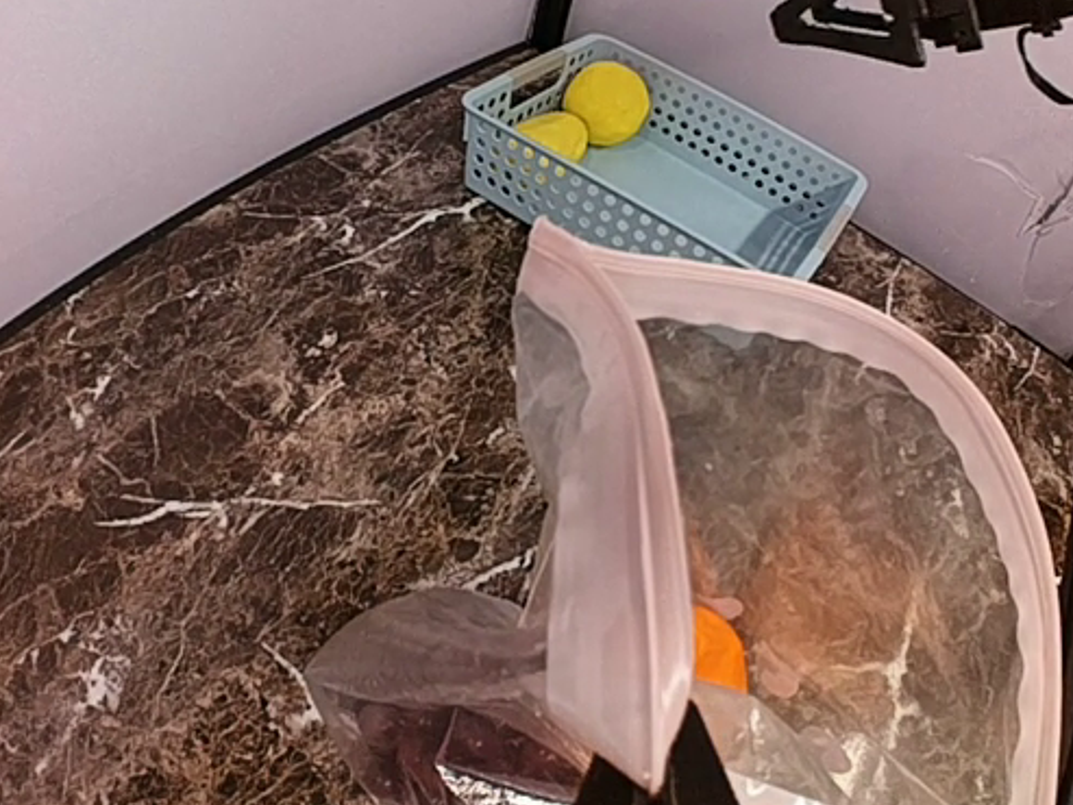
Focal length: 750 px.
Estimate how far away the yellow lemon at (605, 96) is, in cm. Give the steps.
Real size ≈ 7.8 cm
Edge pixels: (583, 68), (635, 133)
Apparent size = √((635 − 583)² + (133 − 68)²) = 83 px
Distance from the camera = focal length × real size ÷ apparent size = 750 × 7.8 ÷ 83 = 70.5 cm
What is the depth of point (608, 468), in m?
0.102
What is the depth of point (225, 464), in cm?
38.5
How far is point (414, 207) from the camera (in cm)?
57.3
